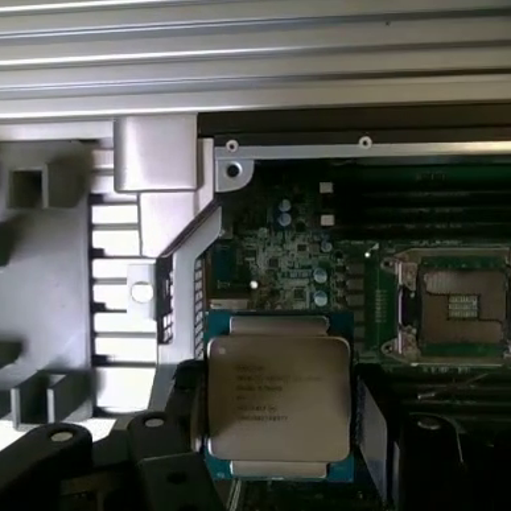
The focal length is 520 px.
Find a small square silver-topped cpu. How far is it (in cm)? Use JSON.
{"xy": [280, 398], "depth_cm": 14.7}
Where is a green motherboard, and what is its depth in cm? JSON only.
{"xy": [321, 237], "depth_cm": 34.4}
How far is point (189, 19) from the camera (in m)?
0.371
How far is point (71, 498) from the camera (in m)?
0.097
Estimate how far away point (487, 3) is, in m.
0.353
